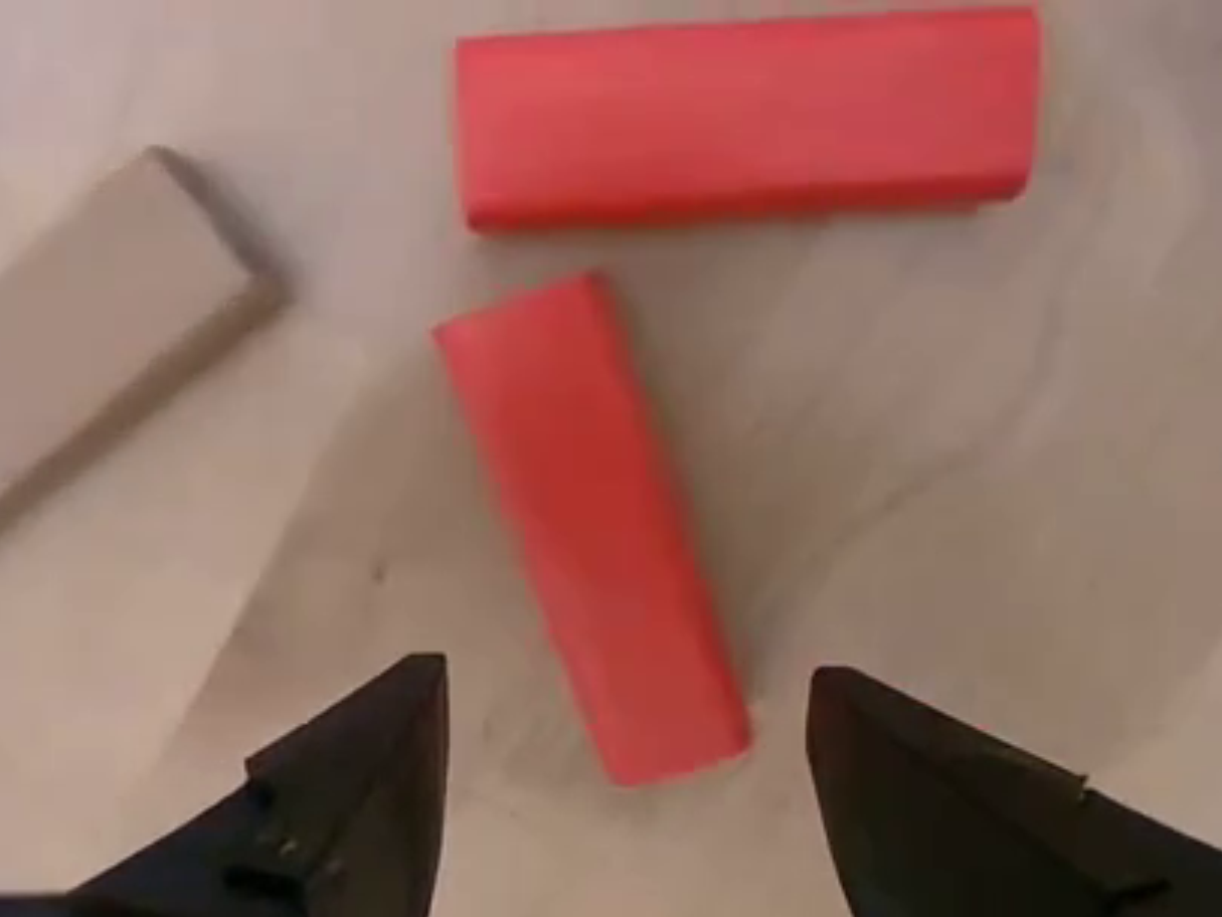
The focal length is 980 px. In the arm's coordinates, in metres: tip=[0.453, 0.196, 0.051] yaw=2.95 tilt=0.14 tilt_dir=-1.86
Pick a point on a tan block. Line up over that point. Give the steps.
Tan block: at (22, 360)
Spot straight below the gripper: (623, 631)
Gap right in the picture ≈ -0.084 m
Gap up in the picture ≈ 0.040 m
Picture right, in the arm's axes = (cos(yaw), sin(yaw)) = (cos(2.95), sin(2.95)) = (-0.982, 0.190)
Picture up, in the arm's axes = (-sin(yaw), cos(yaw)) = (-0.190, -0.982)
Move = gap right × picture right + gap up × picture up = -0.084 × (-0.982, 0.190) + 0.040 × (-0.190, -0.982) = (0.075, -0.055) m
Goal = tip + move = (0.453, 0.196) + (0.075, -0.055) = (0.528, 0.141) m
Length of the move = √(0.075² + (-0.055)²) = 0.093 m
Lined up already (within 0.02 m)? 0.093 ≥ 0.02, so no
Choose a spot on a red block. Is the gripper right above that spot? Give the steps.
Red block: at (595, 529)
Spot straight below the gripper: (623, 631)
Gap right in the picture ≈ -0.004 m
Gap up in the picture ≈ 0.016 m
Picture right, in the arm's axes = (cos(yaw), sin(yaw)) = (cos(2.95), sin(2.95)) = (-0.982, 0.190)
Picture up, in the arm's axes = (-sin(yaw), cos(yaw)) = (-0.190, -0.982)
Move = gap right × picture right + gap up × picture up = -0.004 × (-0.982, 0.190) + 0.016 × (-0.190, -0.982) = (0.001, -0.016) m
Goal = tip + move = (0.453, 0.196) + (0.001, -0.016) = (0.454, 0.180) m
Length of the move = √(0.001² + (-0.016)²) = 0.016 m
Lined up (within 0.02 m)? 0.016 < 0.02, so yes
